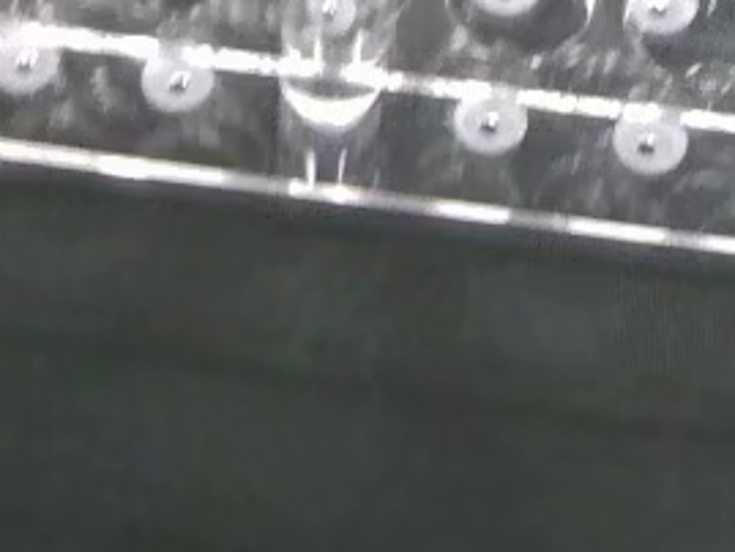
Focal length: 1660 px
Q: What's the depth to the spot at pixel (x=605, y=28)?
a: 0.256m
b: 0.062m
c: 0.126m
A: a
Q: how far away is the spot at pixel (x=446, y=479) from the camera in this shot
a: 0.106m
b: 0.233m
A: b
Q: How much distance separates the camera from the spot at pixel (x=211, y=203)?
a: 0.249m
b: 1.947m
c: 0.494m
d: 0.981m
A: a
